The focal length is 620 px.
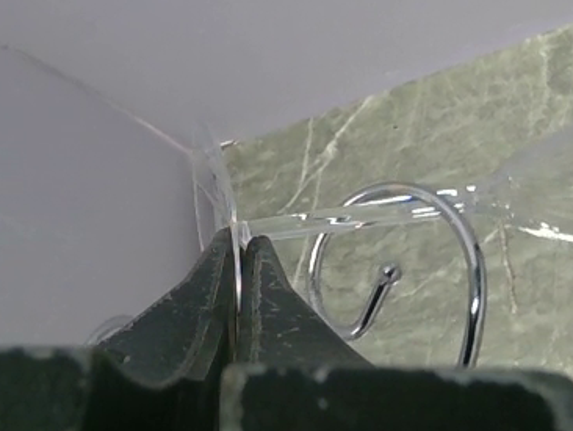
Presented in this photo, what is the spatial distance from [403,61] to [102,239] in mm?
324

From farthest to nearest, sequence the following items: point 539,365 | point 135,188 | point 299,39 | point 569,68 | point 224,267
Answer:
point 135,188 > point 299,39 > point 569,68 > point 539,365 > point 224,267

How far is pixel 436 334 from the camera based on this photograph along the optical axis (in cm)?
49.2

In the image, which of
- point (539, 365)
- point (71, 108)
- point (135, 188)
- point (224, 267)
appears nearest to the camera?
point (224, 267)

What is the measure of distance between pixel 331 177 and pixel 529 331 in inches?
8.88

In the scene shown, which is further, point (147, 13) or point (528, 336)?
point (147, 13)

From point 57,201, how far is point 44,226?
0.028 metres

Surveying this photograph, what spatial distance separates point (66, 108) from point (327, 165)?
25.6cm

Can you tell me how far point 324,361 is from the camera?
0.077 metres

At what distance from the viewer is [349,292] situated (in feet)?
1.790

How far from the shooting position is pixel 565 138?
472 mm

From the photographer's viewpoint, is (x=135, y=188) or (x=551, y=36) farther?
(x=135, y=188)

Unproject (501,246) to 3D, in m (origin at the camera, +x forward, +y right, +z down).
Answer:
(0.481, 0.167, 0.024)

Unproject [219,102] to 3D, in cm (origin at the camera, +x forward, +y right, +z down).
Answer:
(62.6, -6.9, -11.7)

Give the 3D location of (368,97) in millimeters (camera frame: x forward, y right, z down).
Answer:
(591, 79, -114)

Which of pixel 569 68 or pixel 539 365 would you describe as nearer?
pixel 539 365

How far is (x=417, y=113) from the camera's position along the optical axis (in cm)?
55.6

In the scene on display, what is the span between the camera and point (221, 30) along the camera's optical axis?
518 mm

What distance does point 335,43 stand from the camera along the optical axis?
53.5 centimetres

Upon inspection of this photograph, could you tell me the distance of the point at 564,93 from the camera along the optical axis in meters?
0.485

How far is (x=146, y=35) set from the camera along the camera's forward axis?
52.3 centimetres

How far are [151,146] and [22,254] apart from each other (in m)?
0.206

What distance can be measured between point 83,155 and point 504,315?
0.395 m
